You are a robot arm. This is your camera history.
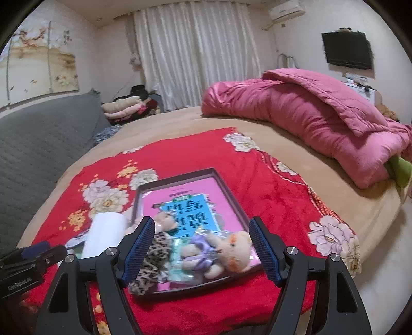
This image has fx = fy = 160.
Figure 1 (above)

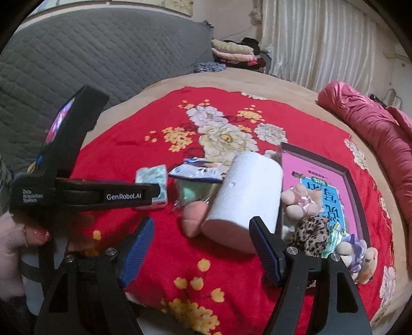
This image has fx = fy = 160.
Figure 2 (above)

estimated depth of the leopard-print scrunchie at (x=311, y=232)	16.3 cm
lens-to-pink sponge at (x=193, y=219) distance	20.8 cm
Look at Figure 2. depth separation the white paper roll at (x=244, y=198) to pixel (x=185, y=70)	90.9 cm
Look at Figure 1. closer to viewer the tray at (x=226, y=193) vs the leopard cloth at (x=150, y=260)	the leopard cloth
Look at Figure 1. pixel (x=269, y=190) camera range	36.7 cm
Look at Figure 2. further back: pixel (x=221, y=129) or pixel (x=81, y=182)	pixel (x=221, y=129)
